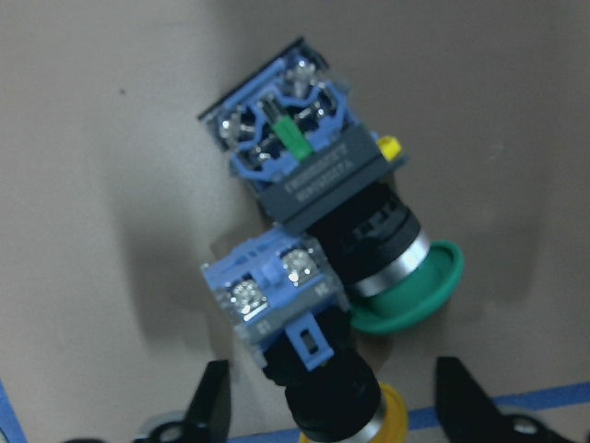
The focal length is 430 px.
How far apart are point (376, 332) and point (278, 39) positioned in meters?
0.089

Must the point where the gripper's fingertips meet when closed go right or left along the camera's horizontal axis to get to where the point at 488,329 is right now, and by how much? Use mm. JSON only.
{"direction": "right", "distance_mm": 58}

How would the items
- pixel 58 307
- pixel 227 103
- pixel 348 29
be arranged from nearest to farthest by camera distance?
pixel 227 103 → pixel 348 29 → pixel 58 307

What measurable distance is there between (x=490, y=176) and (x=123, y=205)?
121 millimetres

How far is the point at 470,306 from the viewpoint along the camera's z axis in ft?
0.506

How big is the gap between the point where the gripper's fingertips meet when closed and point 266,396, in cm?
2.6

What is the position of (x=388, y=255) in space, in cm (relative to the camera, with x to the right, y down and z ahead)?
(2.4, 0.8, 11.2)

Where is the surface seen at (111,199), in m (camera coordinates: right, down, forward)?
(-0.060, -0.008, 0.138)

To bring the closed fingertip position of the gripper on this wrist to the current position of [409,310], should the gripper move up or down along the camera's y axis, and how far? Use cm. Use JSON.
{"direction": "up", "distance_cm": 3.5}

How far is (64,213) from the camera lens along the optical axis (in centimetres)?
13.9

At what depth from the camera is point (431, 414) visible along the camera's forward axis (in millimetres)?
167

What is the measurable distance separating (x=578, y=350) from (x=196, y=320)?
143mm

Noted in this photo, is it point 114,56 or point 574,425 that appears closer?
point 114,56

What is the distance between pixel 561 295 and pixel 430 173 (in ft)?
0.224

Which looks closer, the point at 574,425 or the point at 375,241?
the point at 375,241

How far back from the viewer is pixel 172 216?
0.141 meters

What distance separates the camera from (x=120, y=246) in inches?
5.64

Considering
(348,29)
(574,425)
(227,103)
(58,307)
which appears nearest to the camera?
(227,103)

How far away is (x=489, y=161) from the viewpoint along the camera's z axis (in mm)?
139

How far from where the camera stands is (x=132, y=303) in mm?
149

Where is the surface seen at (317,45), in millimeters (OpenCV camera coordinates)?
(6, -53, 127)

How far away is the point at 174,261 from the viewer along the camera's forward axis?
14.5 cm

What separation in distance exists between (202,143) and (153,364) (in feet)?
0.272

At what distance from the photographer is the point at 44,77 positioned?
0.127 m

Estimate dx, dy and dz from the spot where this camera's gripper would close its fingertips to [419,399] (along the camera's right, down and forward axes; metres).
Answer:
(0.035, 0.011, 0.005)

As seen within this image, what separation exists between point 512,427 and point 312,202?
0.244 ft

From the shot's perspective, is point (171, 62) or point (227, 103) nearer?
point (227, 103)
